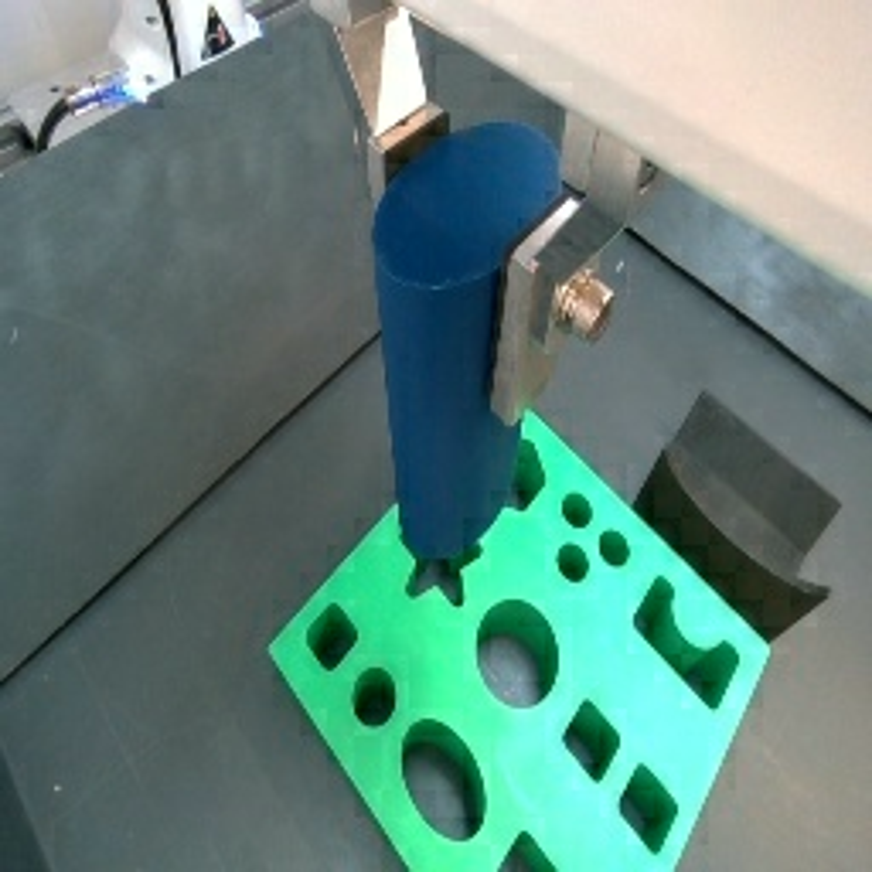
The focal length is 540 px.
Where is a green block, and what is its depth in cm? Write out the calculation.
Position in the image: (645, 676)
Edges: (387, 833), (668, 552)
Size in pixels = √((668 − 387)² + (833 − 552)²) = 397 px
Actual size ≈ 23.0 cm
Depth = focal length × actual size / size in pixels = 540 × 23.0 / 397 = 31.3 cm
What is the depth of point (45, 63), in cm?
65.2
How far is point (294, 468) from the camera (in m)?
0.448
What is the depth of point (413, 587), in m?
0.380
